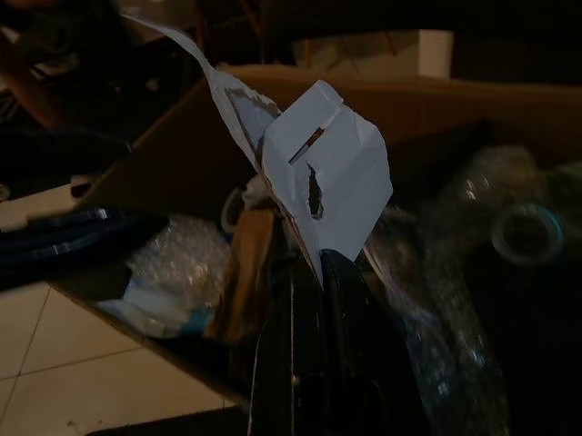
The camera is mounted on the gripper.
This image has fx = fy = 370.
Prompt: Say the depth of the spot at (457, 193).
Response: approx. 28.4 cm

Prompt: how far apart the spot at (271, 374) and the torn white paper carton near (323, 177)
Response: approx. 8.1 cm

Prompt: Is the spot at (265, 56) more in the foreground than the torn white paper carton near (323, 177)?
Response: no

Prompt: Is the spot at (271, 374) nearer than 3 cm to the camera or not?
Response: no

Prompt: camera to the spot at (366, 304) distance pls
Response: approx. 7.9 cm

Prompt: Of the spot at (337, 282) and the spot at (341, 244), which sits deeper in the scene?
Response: the spot at (341, 244)

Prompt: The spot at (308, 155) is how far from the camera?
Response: approx. 13.1 cm

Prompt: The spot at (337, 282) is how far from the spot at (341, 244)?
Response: approx. 5.0 cm

